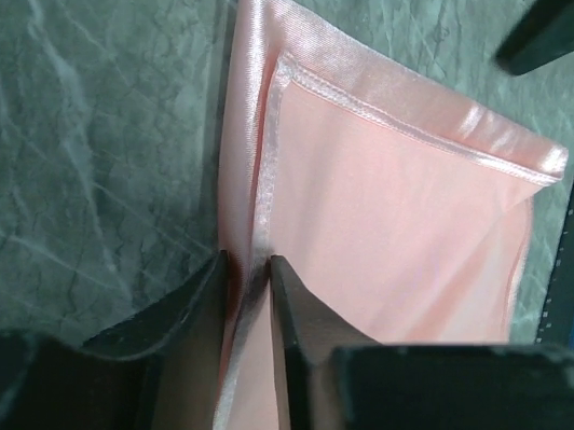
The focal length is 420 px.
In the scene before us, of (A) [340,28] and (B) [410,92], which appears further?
(B) [410,92]

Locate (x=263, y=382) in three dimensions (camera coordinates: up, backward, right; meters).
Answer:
(-0.070, -0.175, -0.010)

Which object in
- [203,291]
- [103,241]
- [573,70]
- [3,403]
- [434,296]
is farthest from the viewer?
[573,70]

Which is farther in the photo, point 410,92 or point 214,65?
point 410,92

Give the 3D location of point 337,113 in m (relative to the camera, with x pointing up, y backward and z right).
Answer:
(0.042, -0.178, 0.021)

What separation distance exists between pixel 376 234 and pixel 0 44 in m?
0.16

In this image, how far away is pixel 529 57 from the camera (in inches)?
4.17

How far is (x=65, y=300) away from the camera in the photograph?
0.13 m

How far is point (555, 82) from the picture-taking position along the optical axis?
0.990 feet

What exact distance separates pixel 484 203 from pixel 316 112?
0.14 meters

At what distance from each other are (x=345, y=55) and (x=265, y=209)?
73 mm

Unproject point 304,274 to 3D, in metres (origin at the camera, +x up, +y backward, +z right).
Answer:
(-0.025, -0.180, 0.007)

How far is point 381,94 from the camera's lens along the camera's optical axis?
19.1cm

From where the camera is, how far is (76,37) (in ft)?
0.40

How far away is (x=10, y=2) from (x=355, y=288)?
0.549 ft

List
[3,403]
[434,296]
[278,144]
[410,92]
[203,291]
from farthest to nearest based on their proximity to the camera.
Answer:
[434,296] → [410,92] → [278,144] → [203,291] → [3,403]

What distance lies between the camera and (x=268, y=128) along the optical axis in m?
0.16

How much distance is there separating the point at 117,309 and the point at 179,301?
53 mm

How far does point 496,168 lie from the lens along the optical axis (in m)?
0.26

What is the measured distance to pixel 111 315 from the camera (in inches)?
5.39

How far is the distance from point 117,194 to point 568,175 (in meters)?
0.34

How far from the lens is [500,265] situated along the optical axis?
280 mm

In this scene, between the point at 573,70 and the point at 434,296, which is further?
the point at 573,70
